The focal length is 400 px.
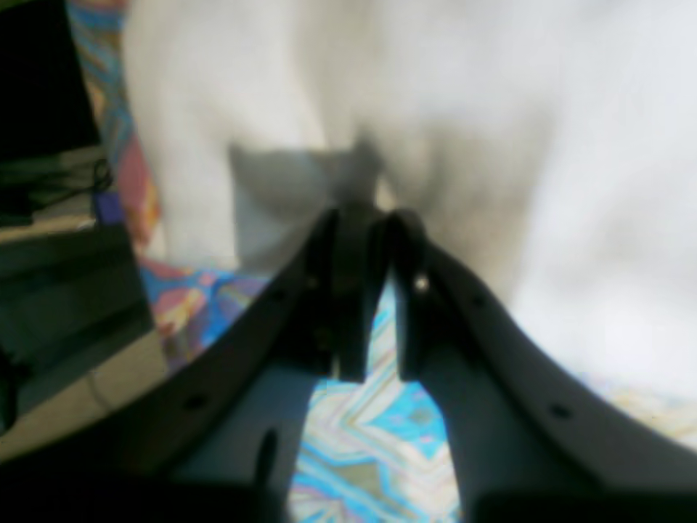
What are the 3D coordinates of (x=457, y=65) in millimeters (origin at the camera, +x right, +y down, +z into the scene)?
(32, -57, 114)

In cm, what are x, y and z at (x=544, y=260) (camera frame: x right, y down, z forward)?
(6.3, 0.0, 12.3)

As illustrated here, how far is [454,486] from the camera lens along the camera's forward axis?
147mm

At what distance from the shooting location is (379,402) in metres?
0.142

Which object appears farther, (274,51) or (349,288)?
(274,51)

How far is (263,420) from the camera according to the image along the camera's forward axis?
2.70 inches

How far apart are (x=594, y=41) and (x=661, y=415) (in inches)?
4.91

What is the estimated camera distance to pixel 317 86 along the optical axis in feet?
0.390

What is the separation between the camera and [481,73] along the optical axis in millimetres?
113

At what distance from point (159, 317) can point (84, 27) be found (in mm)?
93

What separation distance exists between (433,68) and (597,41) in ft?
0.154

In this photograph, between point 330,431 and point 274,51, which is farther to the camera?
point 330,431

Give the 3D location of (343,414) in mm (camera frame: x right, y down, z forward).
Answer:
(-1, 56, 145)

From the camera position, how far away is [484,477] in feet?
0.226

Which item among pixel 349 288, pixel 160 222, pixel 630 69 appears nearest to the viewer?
pixel 349 288

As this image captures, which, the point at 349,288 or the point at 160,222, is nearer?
the point at 349,288

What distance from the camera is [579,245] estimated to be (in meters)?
0.121

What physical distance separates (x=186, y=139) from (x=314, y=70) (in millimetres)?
45

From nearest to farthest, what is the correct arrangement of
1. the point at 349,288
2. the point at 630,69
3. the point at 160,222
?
the point at 349,288, the point at 630,69, the point at 160,222

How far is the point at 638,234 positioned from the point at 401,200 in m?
0.075

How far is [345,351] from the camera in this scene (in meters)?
0.094

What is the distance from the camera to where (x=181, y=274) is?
0.458 feet

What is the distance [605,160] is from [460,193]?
0.144 feet
